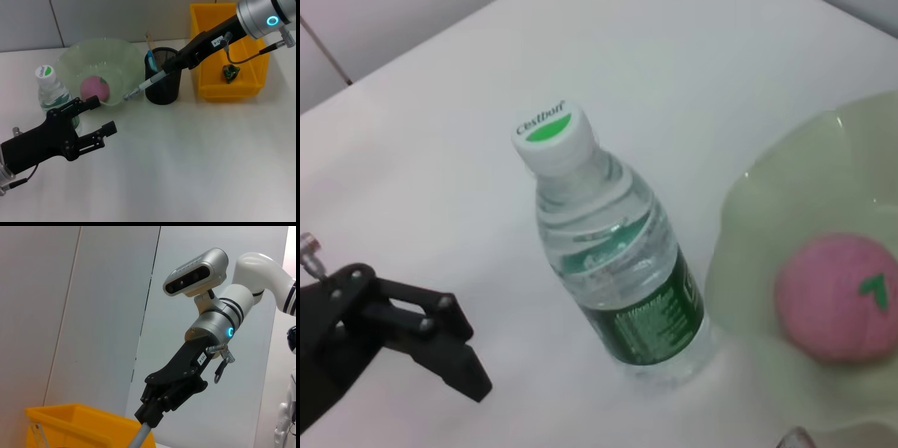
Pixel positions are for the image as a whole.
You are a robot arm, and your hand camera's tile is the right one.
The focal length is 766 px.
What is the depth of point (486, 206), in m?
0.559
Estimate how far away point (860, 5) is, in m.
0.585
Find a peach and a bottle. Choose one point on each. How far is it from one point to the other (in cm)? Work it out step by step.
Peach: pixel (845, 297), depth ≈ 36.6 cm
Bottle: pixel (611, 249), depth ≈ 34.1 cm
Gap in the image plane ≈ 11.2 cm
Depth gap = 36.6 - 34.1 = 2.5 cm
Total distance = √(gap in the image plane² + depth gap²) = √(11.2² + 2.5²) = 11.5 cm
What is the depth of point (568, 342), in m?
0.459
